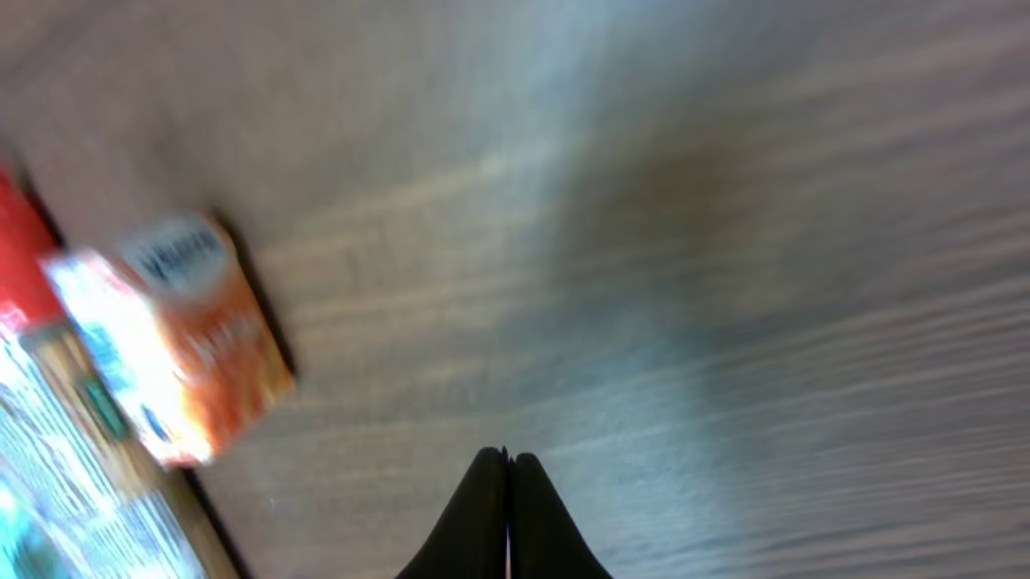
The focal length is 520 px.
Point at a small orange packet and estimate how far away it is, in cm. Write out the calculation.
Pixel: (158, 299)
Edge pixels: (131, 240), (231, 441)
Apparent size = sqrt((231 - 131)^2 + (441 - 240)^2) = 225 px
Real size ≈ 7.1 cm
Distance = focal length * real size / apparent size = 520 * 7.1 / 225 = 16.4 cm
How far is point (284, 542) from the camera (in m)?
0.255
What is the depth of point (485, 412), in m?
0.204
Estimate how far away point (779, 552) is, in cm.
19.8
